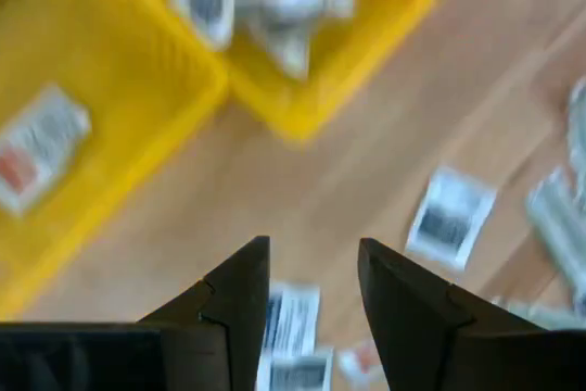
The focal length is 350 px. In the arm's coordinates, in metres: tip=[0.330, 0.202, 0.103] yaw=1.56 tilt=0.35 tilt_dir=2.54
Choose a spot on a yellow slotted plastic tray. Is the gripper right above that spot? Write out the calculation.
Yellow slotted plastic tray: at (107, 48)
Where the gripper would land: (269, 222)
Error right in the image: about -0.083 m
Error up in the image: about 0.092 m
Image right, in the arm's axes = (cos(yaw), sin(yaw)) = (cos(1.56), sin(1.56)) = (0.011, 1.000)
Image up, in the arm's axes = (-sin(yaw), cos(yaw)) = (-1.000, 0.011)
Move = error right * image right + error up * image up = -0.083 * (0.011, 1.000) + 0.092 * (-1.000, 0.011) = (-0.093, -0.082) m
Goal = tip + move = (0.330, 0.202) + (-0.093, -0.082) = (0.237, 0.120) m
Distance to move = sqrt((-0.093)^2 + (-0.082)^2) = 0.124 m
Lined up (within 0.02 m)? 0.124 >= 0.02, so no
